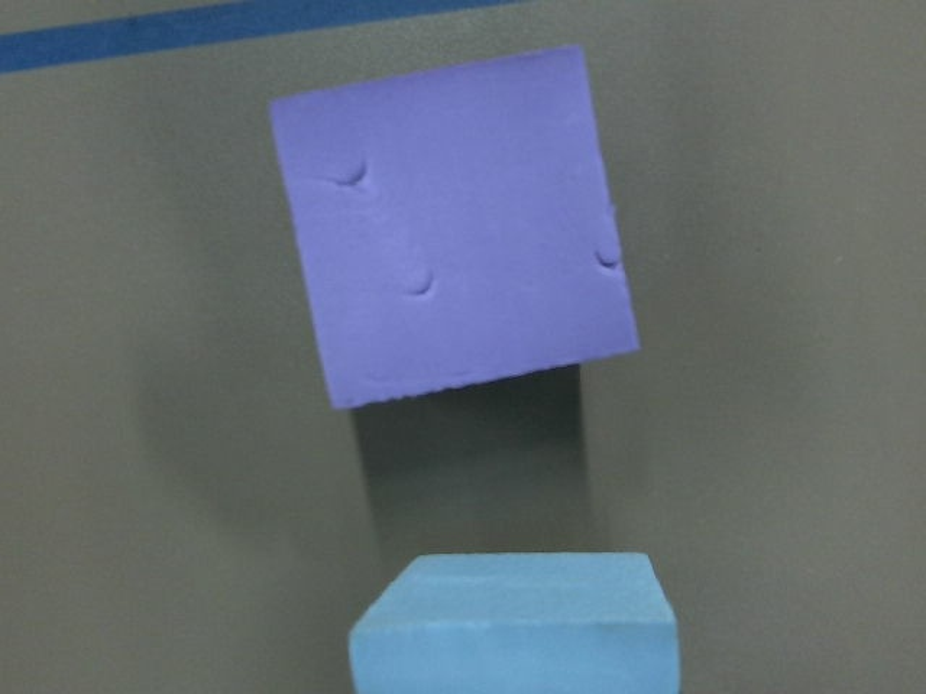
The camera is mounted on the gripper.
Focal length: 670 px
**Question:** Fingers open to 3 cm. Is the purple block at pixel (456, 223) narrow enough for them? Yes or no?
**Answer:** No

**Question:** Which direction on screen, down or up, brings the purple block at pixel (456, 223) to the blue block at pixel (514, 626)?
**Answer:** down

